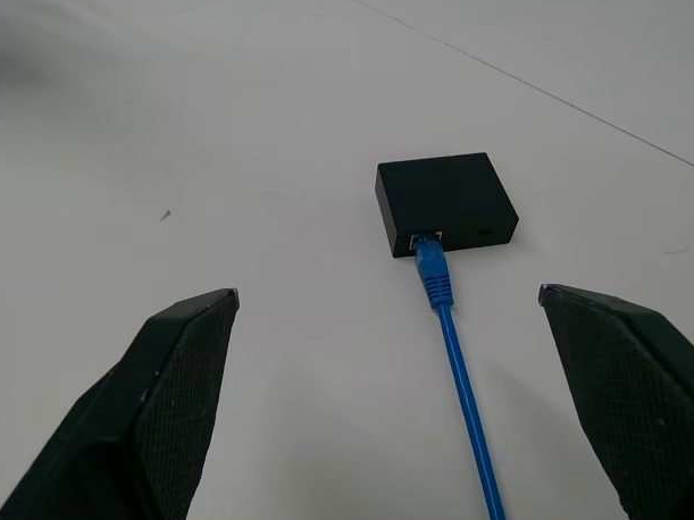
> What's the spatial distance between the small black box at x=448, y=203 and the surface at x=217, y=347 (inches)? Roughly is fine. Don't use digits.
Five inches.
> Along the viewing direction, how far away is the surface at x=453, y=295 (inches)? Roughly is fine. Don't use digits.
Seven inches.
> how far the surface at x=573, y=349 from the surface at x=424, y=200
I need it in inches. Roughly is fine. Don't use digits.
Five inches.
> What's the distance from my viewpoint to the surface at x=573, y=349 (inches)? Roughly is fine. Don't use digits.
Four inches.
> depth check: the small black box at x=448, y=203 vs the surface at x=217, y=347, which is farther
The small black box at x=448, y=203.
